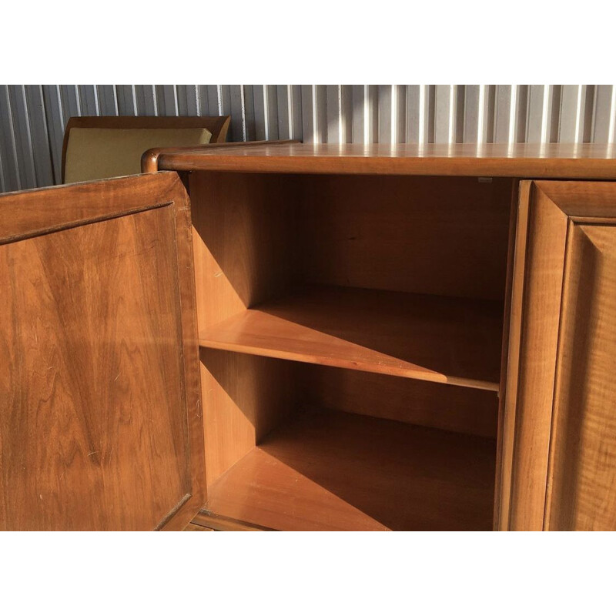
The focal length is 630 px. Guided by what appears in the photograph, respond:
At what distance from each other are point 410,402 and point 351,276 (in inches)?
12.2

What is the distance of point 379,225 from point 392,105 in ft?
0.81

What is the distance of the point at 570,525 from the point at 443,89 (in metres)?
0.83

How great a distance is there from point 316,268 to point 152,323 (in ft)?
1.90

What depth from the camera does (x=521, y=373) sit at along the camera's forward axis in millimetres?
782

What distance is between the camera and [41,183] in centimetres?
184

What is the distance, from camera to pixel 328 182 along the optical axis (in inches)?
52.9

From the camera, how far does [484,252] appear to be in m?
1.24

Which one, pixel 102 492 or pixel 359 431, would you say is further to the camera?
pixel 359 431

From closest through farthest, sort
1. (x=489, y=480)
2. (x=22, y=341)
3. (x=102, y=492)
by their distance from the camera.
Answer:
(x=22, y=341)
(x=102, y=492)
(x=489, y=480)

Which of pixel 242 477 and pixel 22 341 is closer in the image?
pixel 22 341

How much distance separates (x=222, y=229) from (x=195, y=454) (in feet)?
1.27

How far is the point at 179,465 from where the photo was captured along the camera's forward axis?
100 centimetres

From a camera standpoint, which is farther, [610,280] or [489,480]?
[489,480]

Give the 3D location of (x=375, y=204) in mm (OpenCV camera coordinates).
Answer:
(141, -217, 1316)

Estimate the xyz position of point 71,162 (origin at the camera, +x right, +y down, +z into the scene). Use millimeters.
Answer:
(-597, -368, 1589)

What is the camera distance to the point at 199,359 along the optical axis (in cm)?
106

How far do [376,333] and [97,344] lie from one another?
487 millimetres

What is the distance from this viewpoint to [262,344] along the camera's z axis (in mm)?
1021

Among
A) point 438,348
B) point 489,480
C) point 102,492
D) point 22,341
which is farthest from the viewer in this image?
point 489,480

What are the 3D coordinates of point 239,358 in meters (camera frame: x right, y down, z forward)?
(-0.13, 0.10, 1.21)

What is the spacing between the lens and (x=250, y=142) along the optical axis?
1.30 meters

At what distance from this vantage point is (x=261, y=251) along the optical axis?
1.25m
